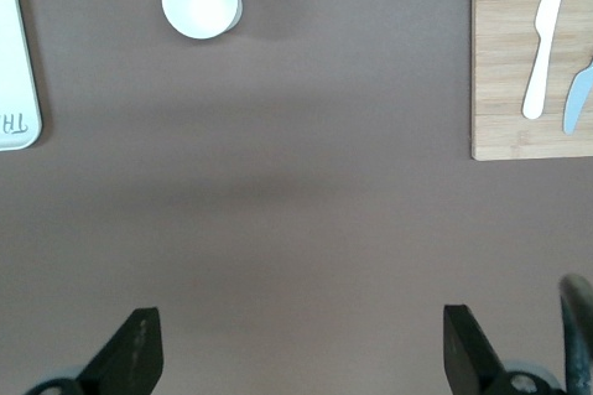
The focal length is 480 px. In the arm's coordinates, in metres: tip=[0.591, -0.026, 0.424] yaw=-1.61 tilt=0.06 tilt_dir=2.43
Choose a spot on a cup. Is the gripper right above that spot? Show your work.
Cup: pixel (202, 3)
Where the gripper would land: (334, 130)
Offset right in the picture ~ -0.137 m
Offset up in the picture ~ 0.144 m
Picture right, in the arm's axes = (cos(yaw), sin(yaw)) = (cos(-1.61), sin(-1.61)) = (-0.039, -0.999)
Picture up, in the arm's axes = (-sin(yaw), cos(yaw)) = (0.999, -0.039)
Move = offset right * picture right + offset up * picture up = -0.137 * (-0.039, -0.999) + 0.144 * (0.999, -0.039) = (0.149, 0.131) m
New position = tip + move = (0.591, -0.026) + (0.149, 0.131) = (0.740, 0.105) m
Length of the move = sqrt(0.149**2 + 0.131**2) = 0.198 m
Lined up (within 0.02 m)? 0.198 >= 0.02, so no
